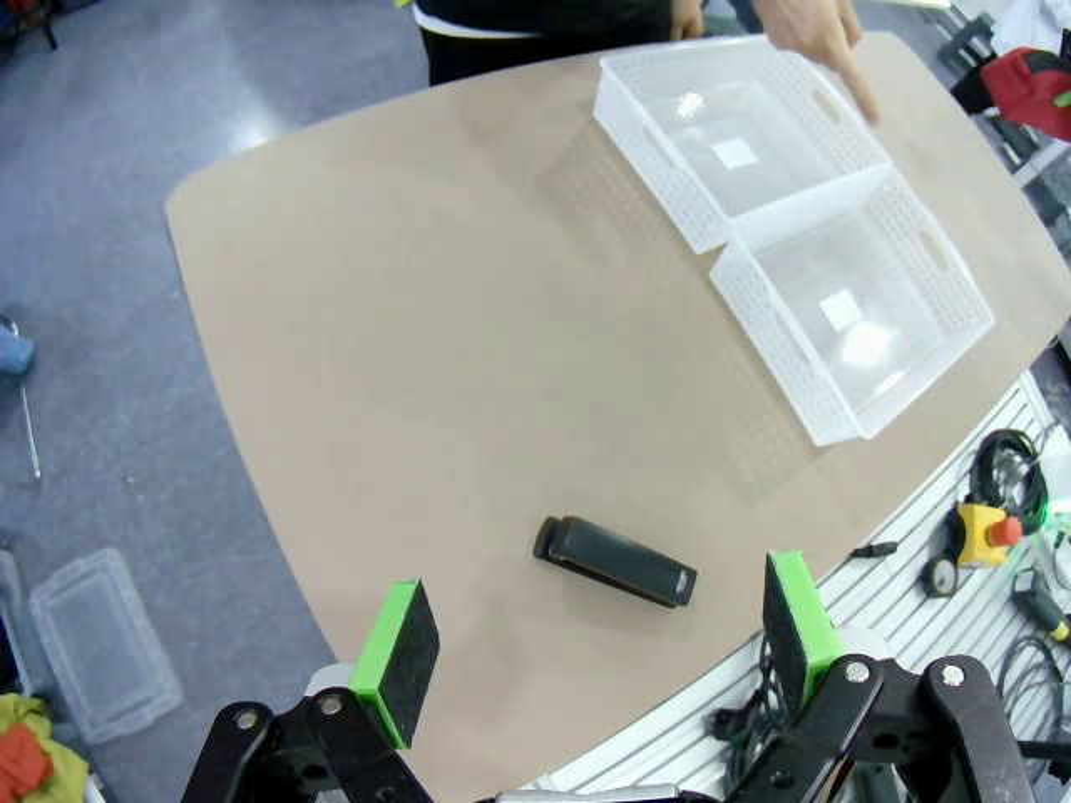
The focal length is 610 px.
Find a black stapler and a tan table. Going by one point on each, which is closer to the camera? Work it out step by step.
Black stapler: pixel (611, 566), depth: about 41.0 cm
Tan table: pixel (387, 318), depth: about 47.9 cm
Depths: 41.0 < 47.9
Closer to the camera: black stapler
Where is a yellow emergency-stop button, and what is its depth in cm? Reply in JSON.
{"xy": [983, 532], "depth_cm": 63.3}
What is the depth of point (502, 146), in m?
0.553
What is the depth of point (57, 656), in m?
1.051
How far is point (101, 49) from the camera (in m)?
1.595
